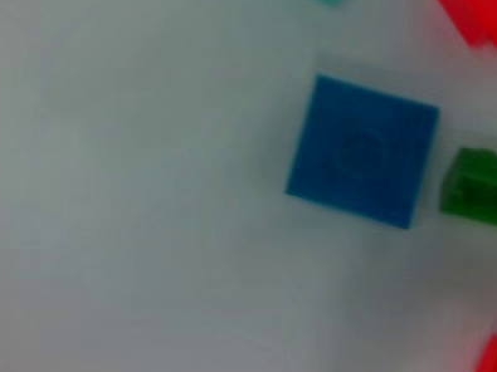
Would the blue block located at (365, 143) need to be nudged right or left to be horizontally centred in the image? Return JSON.
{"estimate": "left"}
Is the blue block located at (365, 143) too wide for the robot's fingers, which open to 3 inches? Return JSON.
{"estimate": false}
